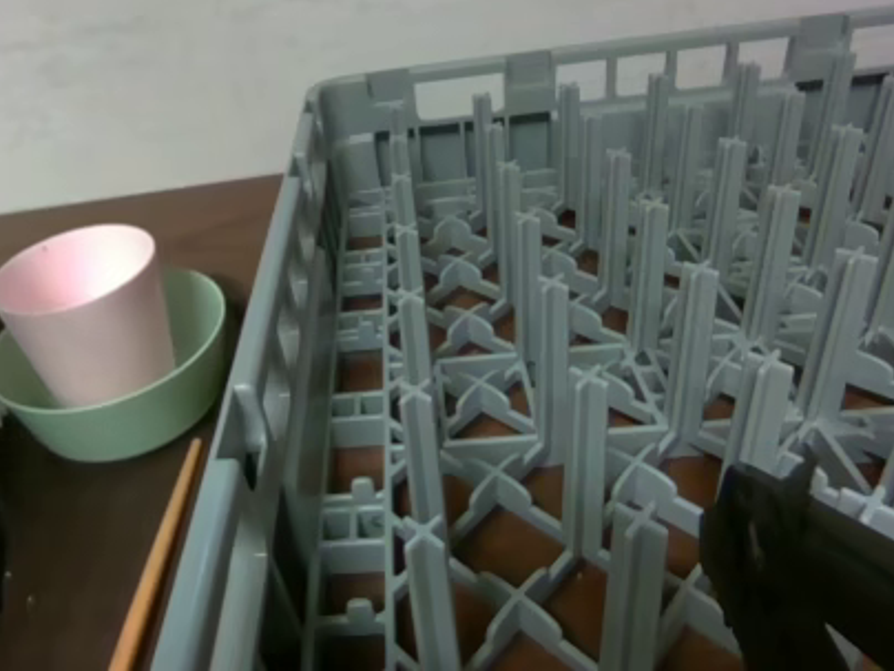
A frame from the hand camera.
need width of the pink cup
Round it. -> around 6cm
